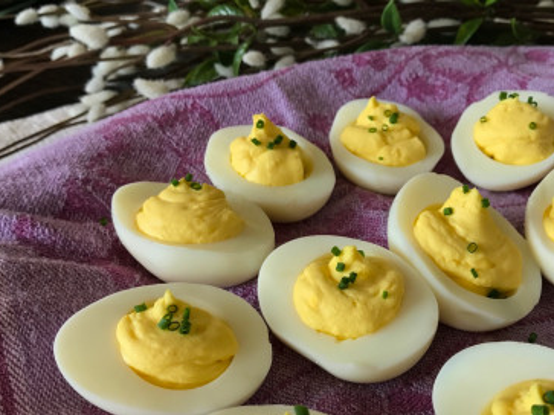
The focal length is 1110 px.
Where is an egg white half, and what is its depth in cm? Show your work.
Position in the image: (136, 392)
Edge pixels: (55, 360), (270, 354)
Size in the image = √((270 − 55)² + (360 − 354)²) = 215 px
True size ≈ 5.3 cm
Depth = focal length × true size / size in the image = 1110 × 5.3 / 215 = 27.4 cm
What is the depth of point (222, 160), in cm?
34.3
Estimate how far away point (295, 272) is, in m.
0.30
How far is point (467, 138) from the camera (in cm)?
36.5
